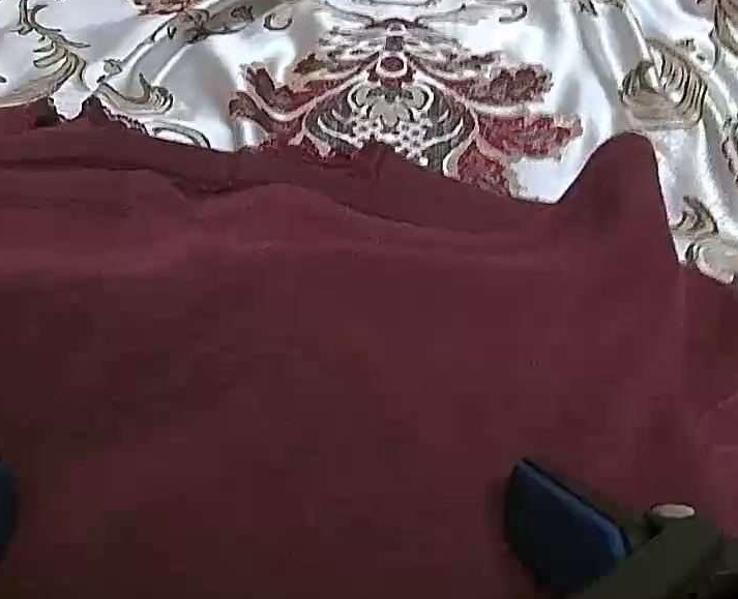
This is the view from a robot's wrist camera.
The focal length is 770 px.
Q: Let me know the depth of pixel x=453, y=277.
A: Depth: 220 mm.
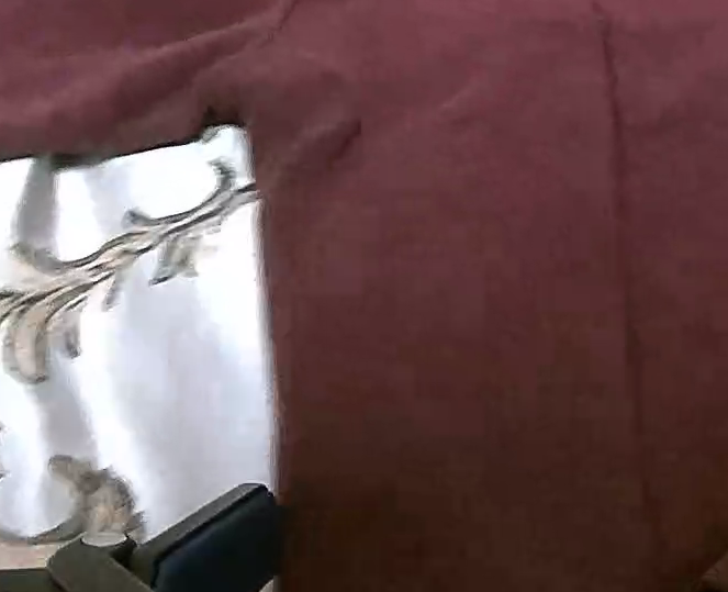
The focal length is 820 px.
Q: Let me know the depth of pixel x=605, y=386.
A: Depth: 176 mm.
